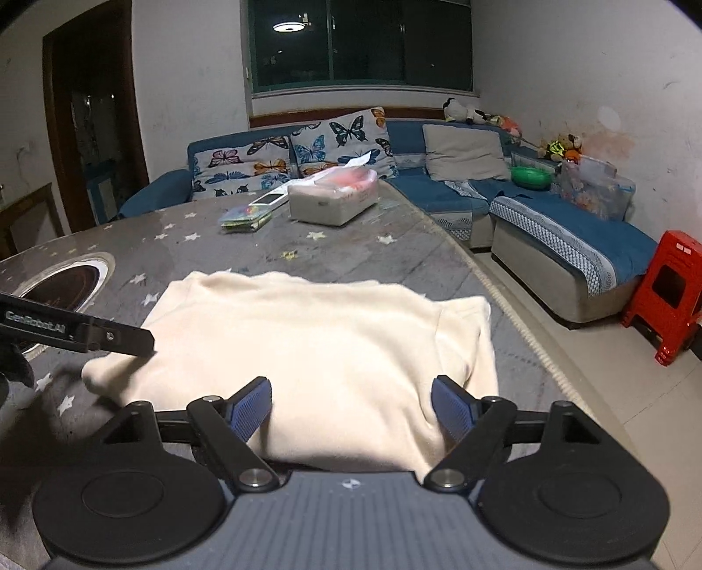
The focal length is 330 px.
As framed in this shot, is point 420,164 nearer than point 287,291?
No

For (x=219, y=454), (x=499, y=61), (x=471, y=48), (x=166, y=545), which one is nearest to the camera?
(x=166, y=545)

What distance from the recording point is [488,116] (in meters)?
2.107

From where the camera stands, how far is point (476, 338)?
0.207 metres

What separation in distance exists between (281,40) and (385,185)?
2.604 meters

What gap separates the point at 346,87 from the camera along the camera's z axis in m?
2.242

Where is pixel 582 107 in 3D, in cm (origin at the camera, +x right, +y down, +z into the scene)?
(149.3, -127.1, 141.8)

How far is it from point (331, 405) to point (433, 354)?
0.068m

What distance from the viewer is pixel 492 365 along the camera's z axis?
7.58 inches

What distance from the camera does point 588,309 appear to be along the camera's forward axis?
1131 mm

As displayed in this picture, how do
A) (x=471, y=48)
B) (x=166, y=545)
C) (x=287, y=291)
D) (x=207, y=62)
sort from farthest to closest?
(x=471, y=48) > (x=207, y=62) > (x=287, y=291) > (x=166, y=545)

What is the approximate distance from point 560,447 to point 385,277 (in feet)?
0.868

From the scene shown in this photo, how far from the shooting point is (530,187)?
5.651 feet

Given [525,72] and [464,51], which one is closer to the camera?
[525,72]

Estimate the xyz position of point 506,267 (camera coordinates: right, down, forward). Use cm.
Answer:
(83.6, -19.1, 161.6)

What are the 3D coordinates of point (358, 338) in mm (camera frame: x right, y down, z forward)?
(4, 23, 210)

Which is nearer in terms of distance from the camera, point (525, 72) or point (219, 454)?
point (219, 454)

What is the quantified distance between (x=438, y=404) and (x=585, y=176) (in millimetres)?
1938

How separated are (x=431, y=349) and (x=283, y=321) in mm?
105

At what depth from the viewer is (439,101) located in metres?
2.412

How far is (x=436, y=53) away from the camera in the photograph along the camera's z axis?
7.650ft

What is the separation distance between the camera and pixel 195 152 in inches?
69.31

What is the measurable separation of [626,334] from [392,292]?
1561 mm
